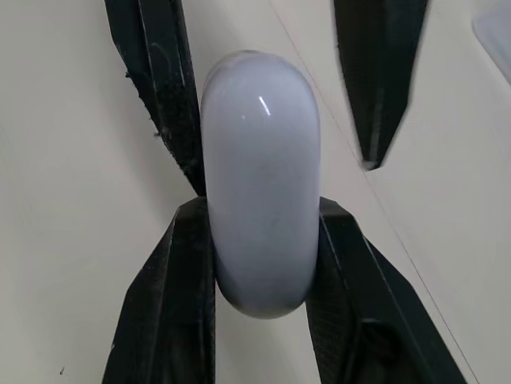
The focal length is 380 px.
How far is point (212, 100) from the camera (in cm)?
6.7
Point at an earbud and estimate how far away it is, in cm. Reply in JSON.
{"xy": [259, 112], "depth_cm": 6.4}
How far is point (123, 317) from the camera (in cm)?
6.2
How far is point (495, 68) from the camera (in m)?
0.414
